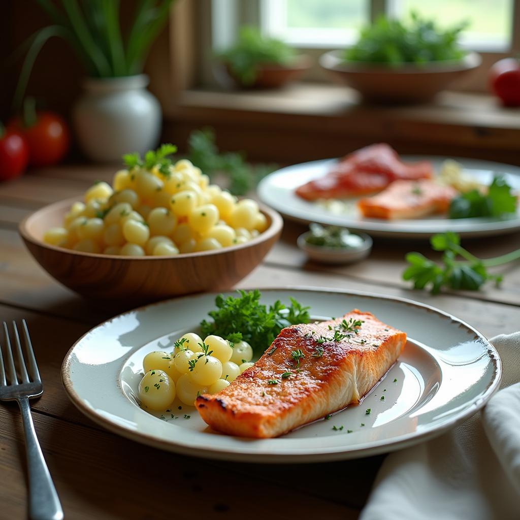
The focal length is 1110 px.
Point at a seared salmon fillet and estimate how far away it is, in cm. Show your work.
Pixel: (305, 376)
Edges: (207, 423), (399, 330)
Size in the image = sqrt((399 - 207)**2 + (423 - 330)**2) = 213 px
True size ~ 14.3 cm
Distance = focal length * true size / size in the image = 1110 * 14.3 / 213 = 74.5 cm
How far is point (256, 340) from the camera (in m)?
0.84
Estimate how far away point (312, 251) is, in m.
1.09
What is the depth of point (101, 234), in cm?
91.8
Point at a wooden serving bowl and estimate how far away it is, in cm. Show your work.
Pixel: (143, 270)
Edges: (33, 256), (256, 266)
Size in the image = sqrt((256 - 33)**2 + (266 - 256)**2) = 223 px
True size ~ 18.1 cm
Distance = focal length * true size / size in the image = 1110 * 18.1 / 223 = 90.1 cm
